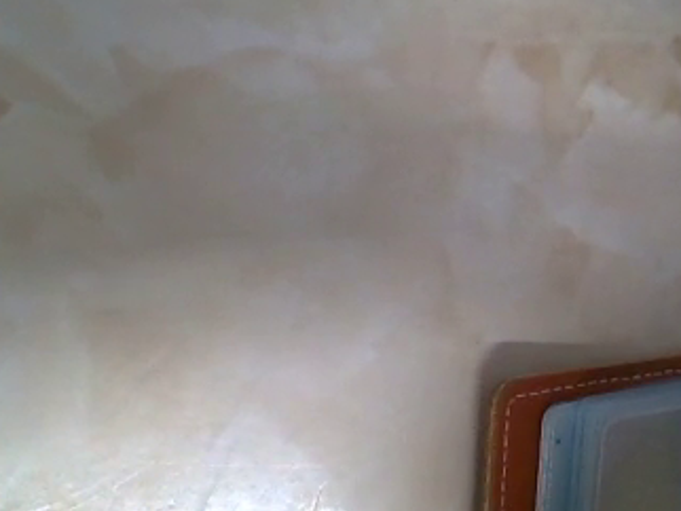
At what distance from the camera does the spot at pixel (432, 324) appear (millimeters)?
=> About 152 millimeters
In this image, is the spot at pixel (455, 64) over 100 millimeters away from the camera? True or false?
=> True
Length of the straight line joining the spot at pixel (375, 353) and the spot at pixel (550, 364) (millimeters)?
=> About 38 millimeters
